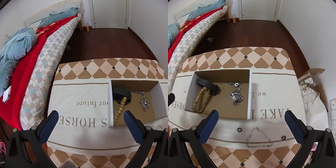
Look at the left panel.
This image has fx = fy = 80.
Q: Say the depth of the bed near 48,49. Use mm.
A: 471 millimetres
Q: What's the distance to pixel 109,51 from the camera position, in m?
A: 1.050 metres
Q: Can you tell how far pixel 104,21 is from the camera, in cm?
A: 143.1 centimetres
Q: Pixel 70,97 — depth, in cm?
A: 27.8 centimetres
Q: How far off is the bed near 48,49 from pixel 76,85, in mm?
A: 367 millimetres
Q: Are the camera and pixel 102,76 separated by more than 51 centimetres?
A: no
